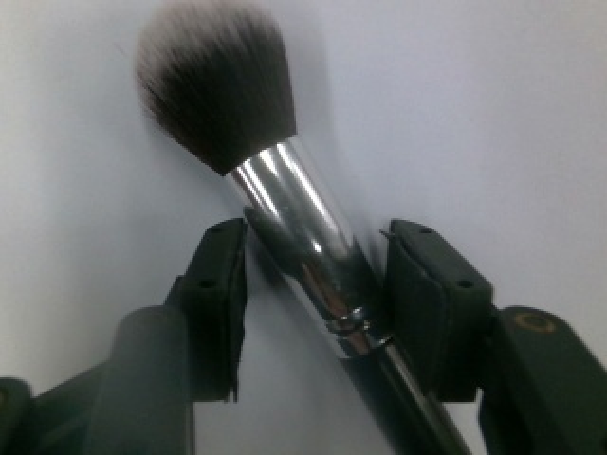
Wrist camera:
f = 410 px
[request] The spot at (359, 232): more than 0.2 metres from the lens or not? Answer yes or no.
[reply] no
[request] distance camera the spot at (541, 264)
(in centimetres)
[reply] From the viewpoint of this photo, the spot at (541, 264) is 11.1 centimetres away.
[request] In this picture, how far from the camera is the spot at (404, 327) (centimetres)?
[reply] The distance from the camera to the spot at (404, 327) is 8.2 centimetres.
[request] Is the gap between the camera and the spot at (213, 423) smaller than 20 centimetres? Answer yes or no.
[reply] yes
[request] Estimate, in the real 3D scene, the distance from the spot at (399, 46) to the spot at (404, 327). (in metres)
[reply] The straight-line distance between the spot at (399, 46) and the spot at (404, 327) is 0.069 metres.
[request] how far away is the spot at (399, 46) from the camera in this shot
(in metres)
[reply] Measured from the camera, the spot at (399, 46) is 0.105 metres away.
